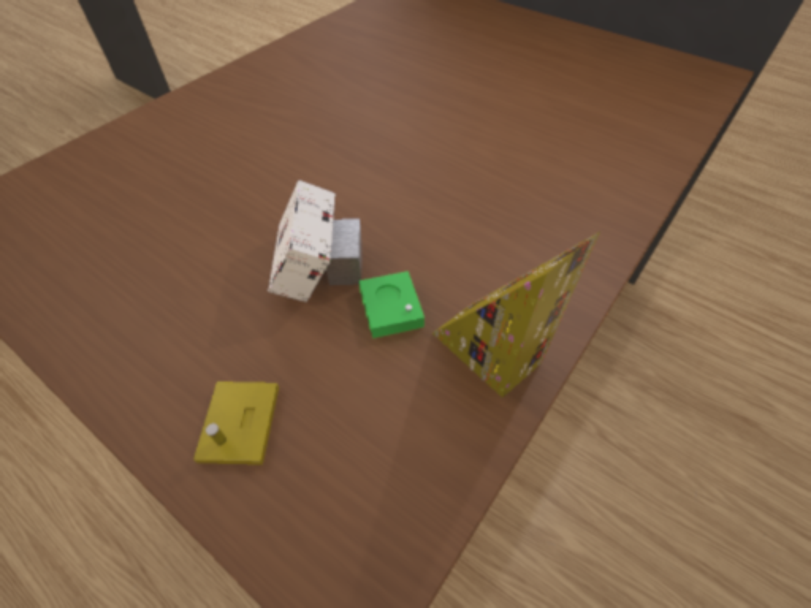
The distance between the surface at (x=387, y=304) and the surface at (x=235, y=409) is 0.186 m.
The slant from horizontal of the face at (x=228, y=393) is 0°.
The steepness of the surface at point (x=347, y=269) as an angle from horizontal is 90°.
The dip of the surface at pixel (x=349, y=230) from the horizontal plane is 0°.
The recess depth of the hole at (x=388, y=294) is 0.004 m.
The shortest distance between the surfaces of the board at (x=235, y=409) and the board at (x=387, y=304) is 0.109 m.
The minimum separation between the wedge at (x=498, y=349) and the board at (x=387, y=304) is 0.012 m.
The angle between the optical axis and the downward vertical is 38°.
